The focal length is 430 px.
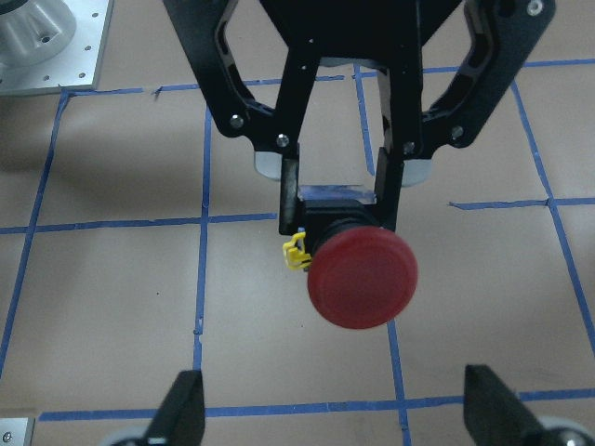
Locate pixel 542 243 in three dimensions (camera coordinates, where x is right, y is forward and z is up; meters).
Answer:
(0.319, 0.567, -0.027)

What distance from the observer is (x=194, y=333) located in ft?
1.77

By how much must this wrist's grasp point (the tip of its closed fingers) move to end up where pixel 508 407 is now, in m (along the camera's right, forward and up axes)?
(0.045, -0.043, 0.008)

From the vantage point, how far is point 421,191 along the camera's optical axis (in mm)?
607

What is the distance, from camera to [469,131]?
181 millimetres

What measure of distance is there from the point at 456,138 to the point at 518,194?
0.48 m

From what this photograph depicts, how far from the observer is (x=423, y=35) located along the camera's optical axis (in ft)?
0.53

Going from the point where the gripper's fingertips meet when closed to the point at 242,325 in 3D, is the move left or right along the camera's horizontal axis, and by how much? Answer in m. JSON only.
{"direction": "left", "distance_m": 0.083}

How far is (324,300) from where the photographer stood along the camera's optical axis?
0.525ft

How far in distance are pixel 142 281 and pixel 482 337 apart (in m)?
0.44

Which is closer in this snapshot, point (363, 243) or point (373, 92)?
point (363, 243)

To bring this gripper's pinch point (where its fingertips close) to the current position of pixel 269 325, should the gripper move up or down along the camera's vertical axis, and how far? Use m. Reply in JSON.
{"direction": "down", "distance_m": 0.071}

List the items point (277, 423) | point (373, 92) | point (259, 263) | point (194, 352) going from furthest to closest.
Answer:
point (373, 92)
point (259, 263)
point (194, 352)
point (277, 423)

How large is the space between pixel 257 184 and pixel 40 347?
349 mm

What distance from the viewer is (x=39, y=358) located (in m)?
0.54

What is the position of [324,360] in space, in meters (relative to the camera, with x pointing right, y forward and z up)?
(0.031, 0.520, -0.166)

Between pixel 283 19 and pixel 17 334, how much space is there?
57.1 cm

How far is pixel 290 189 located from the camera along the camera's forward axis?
193mm

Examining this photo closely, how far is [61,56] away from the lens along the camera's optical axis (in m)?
0.73

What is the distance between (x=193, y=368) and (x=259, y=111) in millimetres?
427

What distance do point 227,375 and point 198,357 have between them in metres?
0.04

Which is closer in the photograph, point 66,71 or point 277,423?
point 277,423

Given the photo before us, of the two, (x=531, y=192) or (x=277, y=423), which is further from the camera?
(x=531, y=192)

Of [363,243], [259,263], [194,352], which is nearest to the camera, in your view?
[363,243]

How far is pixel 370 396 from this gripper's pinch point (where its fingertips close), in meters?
0.38

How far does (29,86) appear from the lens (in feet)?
2.31

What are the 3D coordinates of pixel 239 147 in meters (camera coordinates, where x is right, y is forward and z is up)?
(-0.090, 0.651, 0.114)
